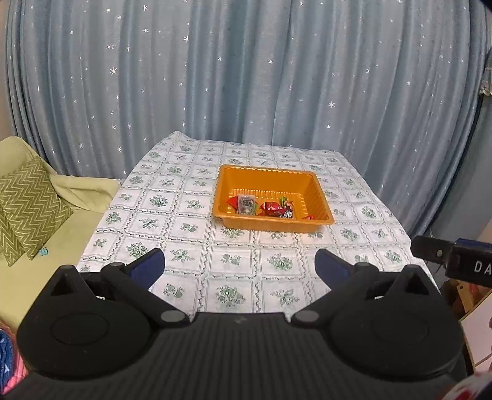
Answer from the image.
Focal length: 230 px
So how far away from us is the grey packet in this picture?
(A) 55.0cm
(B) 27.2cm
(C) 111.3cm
A
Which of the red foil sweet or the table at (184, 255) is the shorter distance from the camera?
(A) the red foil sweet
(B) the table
B
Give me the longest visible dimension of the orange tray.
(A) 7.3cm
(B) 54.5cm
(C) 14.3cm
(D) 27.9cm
D
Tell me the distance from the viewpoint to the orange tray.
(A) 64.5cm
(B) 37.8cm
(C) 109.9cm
A
